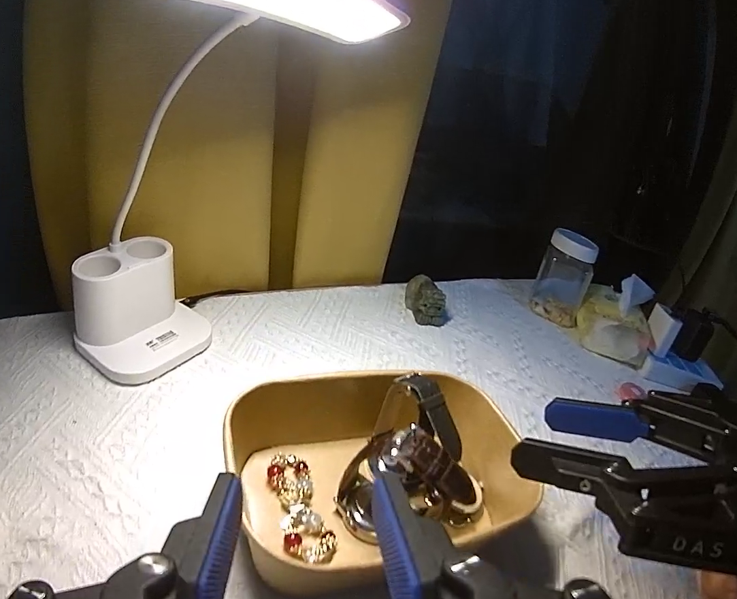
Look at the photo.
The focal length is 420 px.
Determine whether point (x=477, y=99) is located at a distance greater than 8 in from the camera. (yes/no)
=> Yes
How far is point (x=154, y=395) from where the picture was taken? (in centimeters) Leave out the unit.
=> 26.3
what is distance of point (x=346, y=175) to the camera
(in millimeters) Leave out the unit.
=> 397
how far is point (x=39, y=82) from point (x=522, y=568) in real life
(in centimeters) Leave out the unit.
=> 51.4
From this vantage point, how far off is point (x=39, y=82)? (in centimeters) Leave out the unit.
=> 23.7
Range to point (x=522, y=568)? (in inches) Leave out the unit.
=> 8.1
